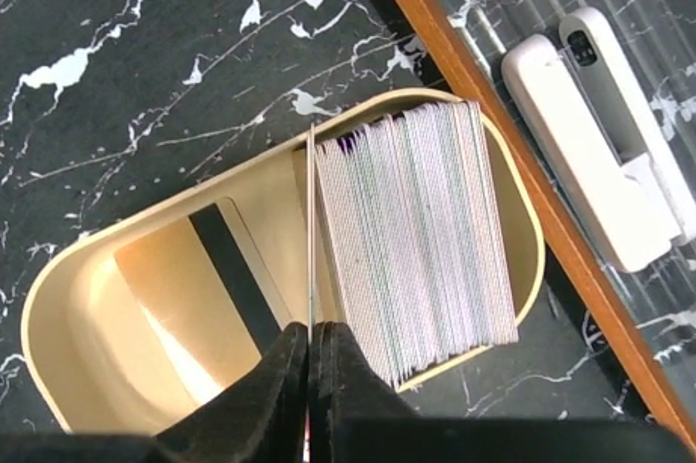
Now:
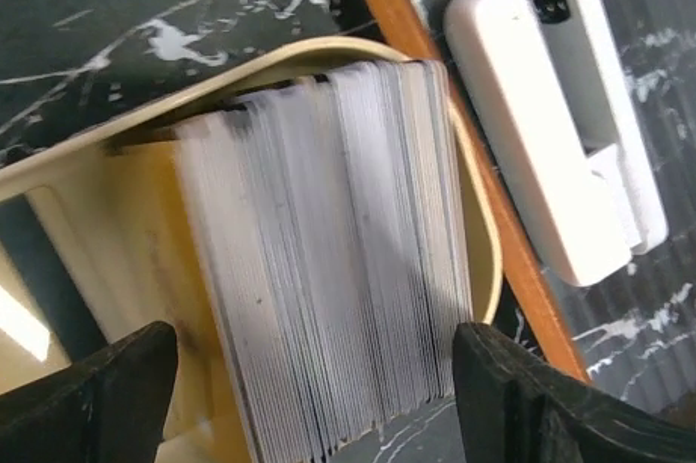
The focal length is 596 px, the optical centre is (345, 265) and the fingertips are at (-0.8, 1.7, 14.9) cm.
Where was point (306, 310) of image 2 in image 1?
[387, 269]
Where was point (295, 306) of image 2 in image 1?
[380, 266]
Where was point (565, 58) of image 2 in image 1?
[601, 89]
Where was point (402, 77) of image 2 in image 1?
[451, 112]
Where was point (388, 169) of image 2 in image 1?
[443, 175]
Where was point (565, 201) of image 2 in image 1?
[605, 200]
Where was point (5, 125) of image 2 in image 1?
[201, 163]
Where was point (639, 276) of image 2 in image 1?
out of view
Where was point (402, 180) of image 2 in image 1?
[452, 182]
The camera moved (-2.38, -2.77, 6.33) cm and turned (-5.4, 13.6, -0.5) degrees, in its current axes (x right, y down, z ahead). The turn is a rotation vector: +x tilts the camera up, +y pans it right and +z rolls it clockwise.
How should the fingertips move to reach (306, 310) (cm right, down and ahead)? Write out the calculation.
Same point in image 1: (387, 269)
Lens distortion: small
With the camera's turn undone = (387, 269) rotated by (5.4, -13.6, 0.5) degrees = (245, 212)
Disparity in y = 212 - 310 = -98 px
Pixels from centre = 212 - 265 = -53 px
Depth = (focal length * move down - pixels from centre * move ahead) / disparity = (596 * (-2.77) - (-53) * 6.33) / (-98) = (-1650.92 - (-335.49)) / (-98) = -1315.43 / (-98) = 13.4 cm
Right of the camera = (x - centre x) * depth / focal length = (306 - 345) * 13.4 / 596 = -0.9 cm
Down from the camera = (y - centre y) * depth / focal length = (310 - 265) * 13.4 / 596 = 1.0 cm
From the fingertips = (right, down, depth) - fingertips = (-0.9, 1.0, 13.4) - (-0.8, 1.7, 14.9) = (-0.1, -0.7, -1.5) cm
Between the fingers? maybe
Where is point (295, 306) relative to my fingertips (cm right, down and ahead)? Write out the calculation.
Same point in image 1: (380, 266)
Lens distortion: small
With the camera's turn undone = (380, 266) rotated by (5.4, -13.6, 0.5) degrees = (237, 209)
Disparity in y = 209 - 306 = -97 px
Pixels from centre = 209 - 265 = -56 px
Depth = (focal length * move down - pixels from centre * move ahead) / disparity = (596 * (-2.77) - (-56) * 6.33) / (-97) = (-1650.92 - (-354.48)) / (-97) = -1296.44 / (-97) = 13.4 cm
Right of the camera = (x - centre x) * depth / focal length = (295 - 345) * 13.4 / 596 = -1.1 cm
Down from the camera = (y - centre y) * depth / focal length = (306 - 265) * 13.4 / 596 = 0.9 cm
From the fingertips = (right, down, depth) - fingertips = (-1.1, 0.9, 13.4) - (-0.8, 1.7, 14.9) = (-0.3, -0.8, -1.5) cm
Between the fingers? maybe
